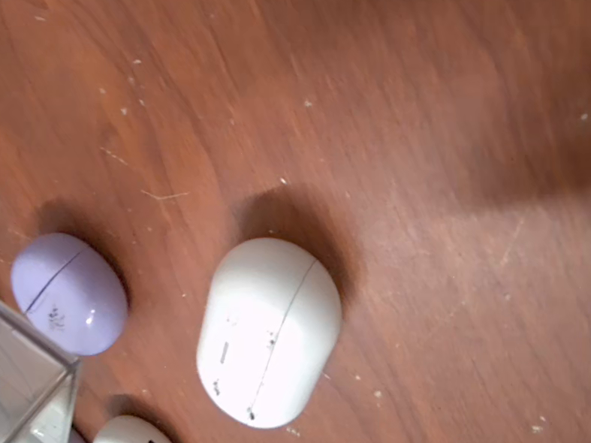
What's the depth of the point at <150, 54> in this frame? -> 5.4 inches.
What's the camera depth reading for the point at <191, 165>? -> 6.0 inches.
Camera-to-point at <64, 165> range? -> 6.9 inches.
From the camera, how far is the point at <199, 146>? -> 5.8 inches.
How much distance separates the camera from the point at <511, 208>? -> 4.7 inches.
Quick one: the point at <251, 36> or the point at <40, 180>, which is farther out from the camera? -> The point at <40, 180>.
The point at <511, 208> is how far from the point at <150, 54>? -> 4.0 inches.
